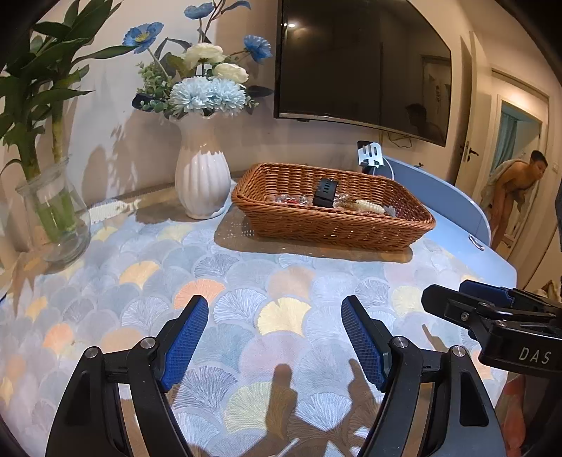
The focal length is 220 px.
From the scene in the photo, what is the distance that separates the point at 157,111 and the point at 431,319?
1.439 feet

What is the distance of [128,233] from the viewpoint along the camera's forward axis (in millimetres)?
303

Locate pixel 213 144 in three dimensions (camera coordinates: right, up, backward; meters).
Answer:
(-0.096, 0.145, -0.294)

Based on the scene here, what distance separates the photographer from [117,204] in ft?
1.088

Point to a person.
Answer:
(509, 190)

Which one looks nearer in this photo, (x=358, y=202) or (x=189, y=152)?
(x=189, y=152)

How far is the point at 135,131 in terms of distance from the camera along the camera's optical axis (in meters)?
0.308

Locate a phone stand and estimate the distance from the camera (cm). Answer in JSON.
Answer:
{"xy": [369, 155], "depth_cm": 50.1}

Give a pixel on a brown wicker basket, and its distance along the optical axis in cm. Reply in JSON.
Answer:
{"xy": [351, 225], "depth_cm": 25.9}

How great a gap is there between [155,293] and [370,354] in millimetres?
225

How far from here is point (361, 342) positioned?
0.086 m

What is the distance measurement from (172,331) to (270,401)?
10.8 cm

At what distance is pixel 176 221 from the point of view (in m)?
0.340

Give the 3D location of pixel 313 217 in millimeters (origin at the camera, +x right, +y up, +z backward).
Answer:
(43, 26, -246)

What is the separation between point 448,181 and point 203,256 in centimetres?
186.7

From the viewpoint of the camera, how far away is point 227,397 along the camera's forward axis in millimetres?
133

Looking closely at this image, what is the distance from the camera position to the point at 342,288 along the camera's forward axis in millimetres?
233

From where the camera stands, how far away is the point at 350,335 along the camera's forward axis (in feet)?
0.333

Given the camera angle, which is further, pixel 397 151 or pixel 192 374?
pixel 397 151

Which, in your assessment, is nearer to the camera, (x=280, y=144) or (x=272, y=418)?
(x=272, y=418)

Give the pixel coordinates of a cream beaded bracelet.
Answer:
[369, 206]

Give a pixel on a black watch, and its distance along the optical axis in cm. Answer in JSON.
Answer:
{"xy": [325, 192], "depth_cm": 26.9}
